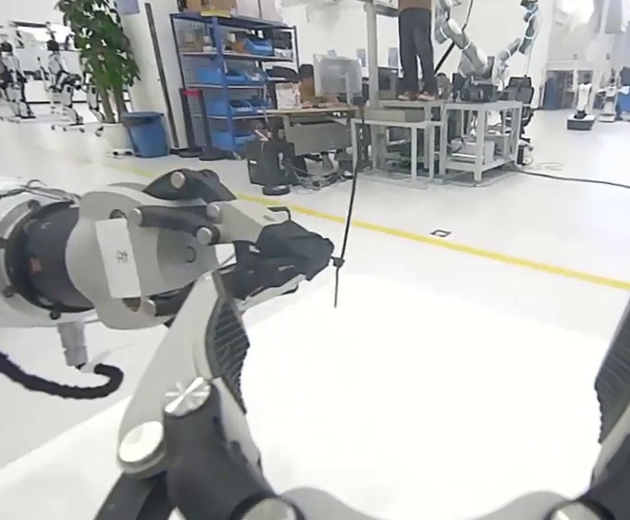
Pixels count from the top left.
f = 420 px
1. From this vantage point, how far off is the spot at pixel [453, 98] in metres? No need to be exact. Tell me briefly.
Close to 4.0 m.
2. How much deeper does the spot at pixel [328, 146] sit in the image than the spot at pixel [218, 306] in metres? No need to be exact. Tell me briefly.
The gap is 4.4 m.
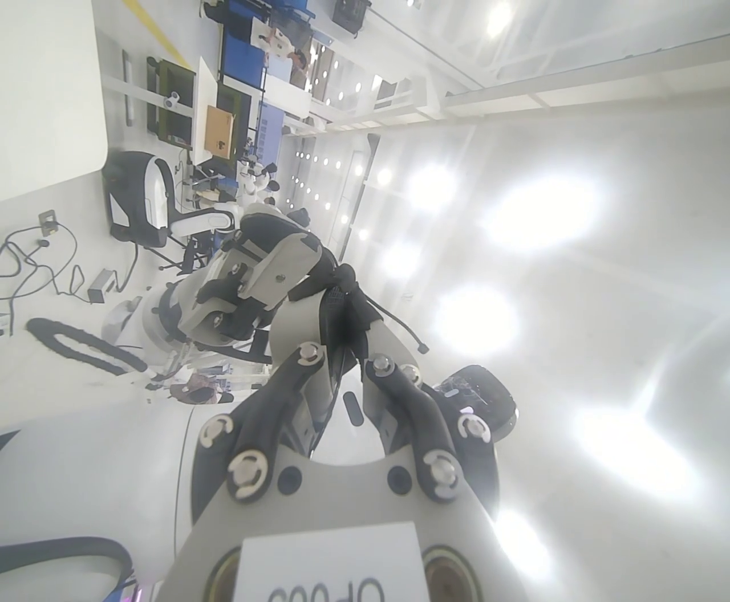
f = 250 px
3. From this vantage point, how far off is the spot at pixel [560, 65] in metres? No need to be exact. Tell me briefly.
Close to 4.1 m.
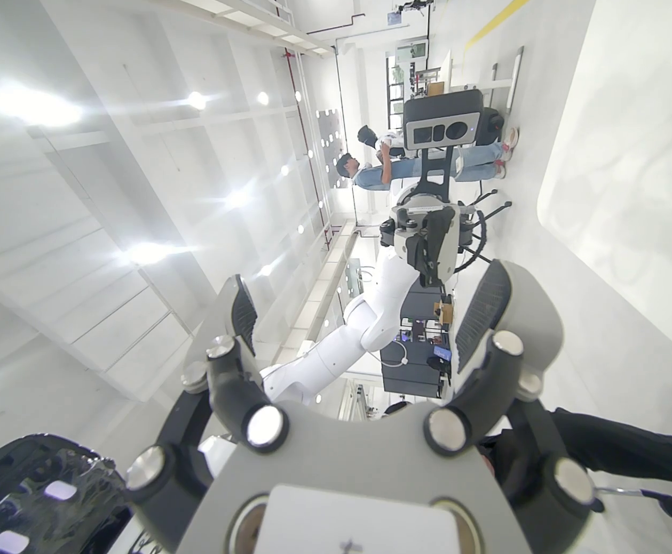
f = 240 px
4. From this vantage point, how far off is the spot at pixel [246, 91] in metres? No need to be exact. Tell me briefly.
Close to 4.5 m.
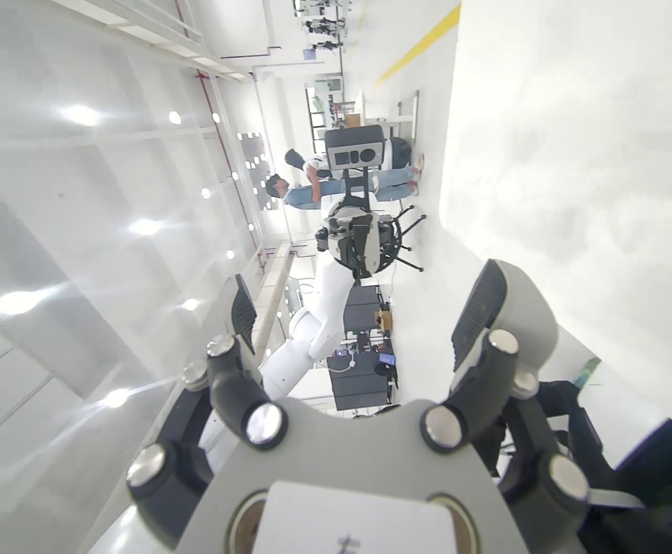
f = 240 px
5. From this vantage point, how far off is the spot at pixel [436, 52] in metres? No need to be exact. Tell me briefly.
Close to 2.0 m.
